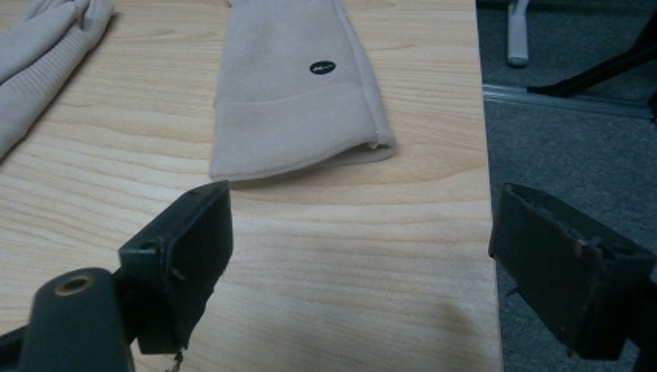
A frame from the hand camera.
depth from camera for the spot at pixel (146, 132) 0.185m
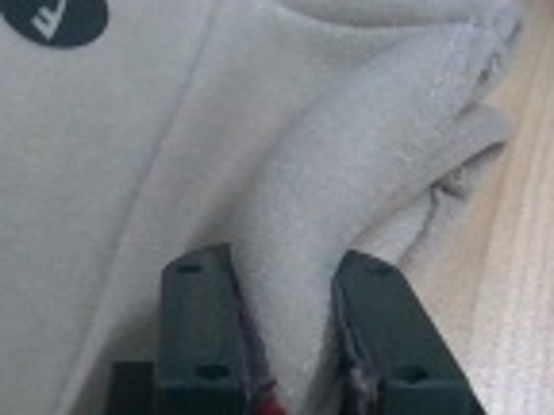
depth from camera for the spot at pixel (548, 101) 0.175m
